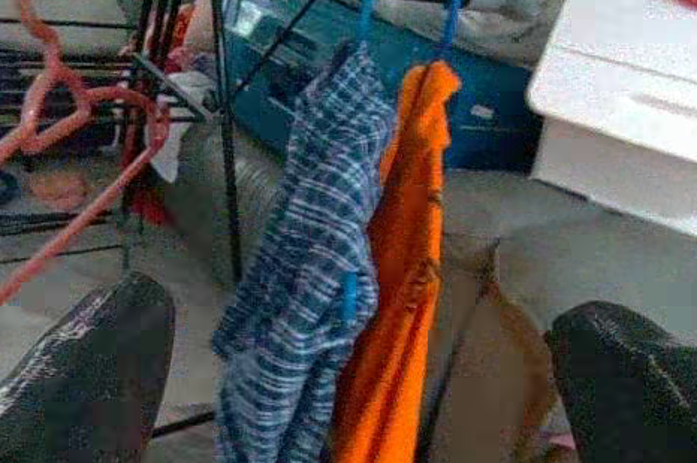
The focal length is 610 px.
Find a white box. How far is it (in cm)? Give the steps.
Pixel: (658, 93)
Endpoints: (643, 216), (683, 5)
Size in pixels = sqrt((683 - 643)**2 + (216 - 5)**2) = 215 px
Real size ~ 27.3 cm
Distance from the camera = focal length * real size / size in pixels = 610 * 27.3 / 215 = 77.5 cm
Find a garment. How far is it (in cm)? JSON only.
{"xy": [286, 335], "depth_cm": 44.9}
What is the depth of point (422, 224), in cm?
45.0
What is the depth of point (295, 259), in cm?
47.1
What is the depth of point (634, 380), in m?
0.079
